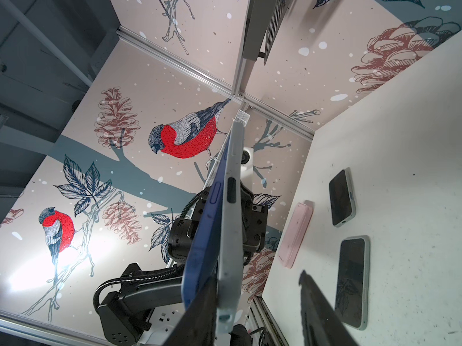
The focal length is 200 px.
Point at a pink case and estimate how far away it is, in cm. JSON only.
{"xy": [295, 235], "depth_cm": 64.6}
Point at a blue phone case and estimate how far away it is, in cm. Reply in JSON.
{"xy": [201, 249], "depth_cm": 9.4}
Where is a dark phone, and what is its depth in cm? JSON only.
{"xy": [352, 282], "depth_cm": 38.6}
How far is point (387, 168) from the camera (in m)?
0.428
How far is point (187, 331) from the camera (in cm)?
6.3
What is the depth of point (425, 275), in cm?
28.3
